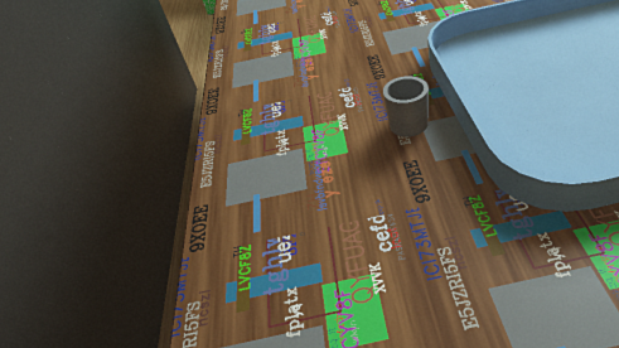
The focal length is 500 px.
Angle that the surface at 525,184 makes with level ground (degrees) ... 90
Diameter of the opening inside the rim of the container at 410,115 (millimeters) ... 28
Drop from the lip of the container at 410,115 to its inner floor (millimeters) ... 27
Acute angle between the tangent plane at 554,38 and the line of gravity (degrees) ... 90
